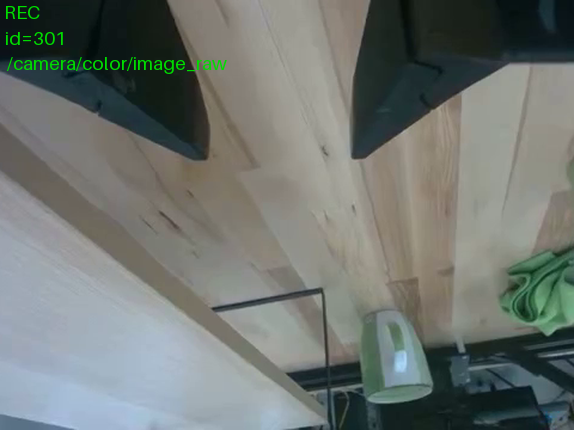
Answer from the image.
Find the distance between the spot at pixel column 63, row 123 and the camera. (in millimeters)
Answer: roughly 278 millimetres
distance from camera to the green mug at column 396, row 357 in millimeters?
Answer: roughly 457 millimetres
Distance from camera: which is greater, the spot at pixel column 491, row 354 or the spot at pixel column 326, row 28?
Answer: the spot at pixel column 491, row 354
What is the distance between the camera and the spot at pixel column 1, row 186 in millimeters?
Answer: roughly 106 millimetres
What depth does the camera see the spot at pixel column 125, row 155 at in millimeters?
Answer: roughly 301 millimetres
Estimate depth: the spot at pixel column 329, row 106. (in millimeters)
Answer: roughly 268 millimetres
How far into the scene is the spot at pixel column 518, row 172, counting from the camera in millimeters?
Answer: roughly 321 millimetres
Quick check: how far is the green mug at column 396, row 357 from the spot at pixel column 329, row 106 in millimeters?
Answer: roughly 328 millimetres
